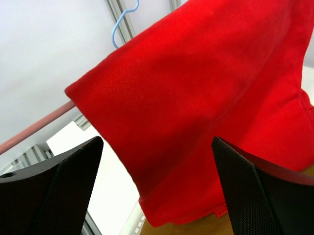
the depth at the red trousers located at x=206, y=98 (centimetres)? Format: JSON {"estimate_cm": 15.0}
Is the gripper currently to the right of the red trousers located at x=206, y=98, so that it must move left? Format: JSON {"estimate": false}
